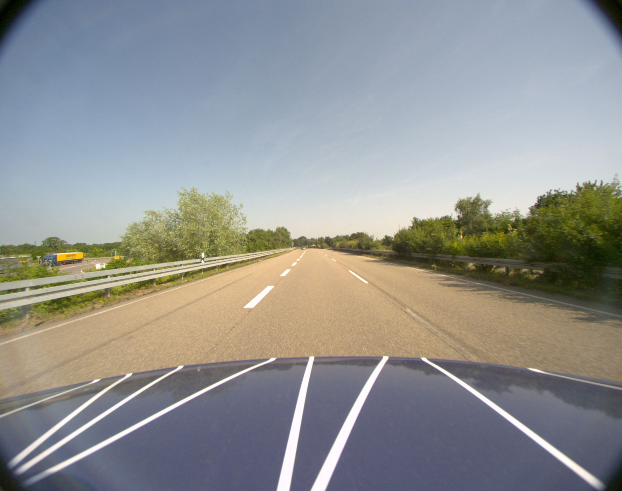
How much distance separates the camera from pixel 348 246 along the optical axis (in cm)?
4114

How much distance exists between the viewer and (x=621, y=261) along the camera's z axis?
457 centimetres

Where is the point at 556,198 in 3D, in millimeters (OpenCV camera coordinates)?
(41410, -8316, 37019)

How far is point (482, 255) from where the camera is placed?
9180 millimetres

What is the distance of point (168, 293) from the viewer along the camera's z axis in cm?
853

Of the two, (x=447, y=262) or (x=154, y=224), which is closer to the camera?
(x=447, y=262)

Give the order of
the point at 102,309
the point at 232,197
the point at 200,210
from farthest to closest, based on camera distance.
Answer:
the point at 232,197 > the point at 200,210 > the point at 102,309

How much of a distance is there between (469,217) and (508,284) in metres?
41.7

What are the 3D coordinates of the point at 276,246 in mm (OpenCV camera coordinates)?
(-9227, -325, 55799)

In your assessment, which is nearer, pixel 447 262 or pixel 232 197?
pixel 447 262

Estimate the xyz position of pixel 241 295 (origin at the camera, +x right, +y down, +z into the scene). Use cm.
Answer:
(-246, 166, 762)

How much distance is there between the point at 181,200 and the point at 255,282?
46.2ft

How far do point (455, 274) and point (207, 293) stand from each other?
34.8 ft

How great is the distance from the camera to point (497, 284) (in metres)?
7.59

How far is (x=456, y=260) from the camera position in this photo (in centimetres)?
1139

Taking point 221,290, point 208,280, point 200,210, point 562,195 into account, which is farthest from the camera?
point 562,195

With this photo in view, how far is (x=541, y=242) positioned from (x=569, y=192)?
5032cm

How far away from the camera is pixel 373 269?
44.9ft

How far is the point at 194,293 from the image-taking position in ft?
27.3

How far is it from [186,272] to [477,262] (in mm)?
13870

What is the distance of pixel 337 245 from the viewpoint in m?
60.4

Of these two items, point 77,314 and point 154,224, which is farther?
point 154,224

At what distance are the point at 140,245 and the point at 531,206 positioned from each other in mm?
58467
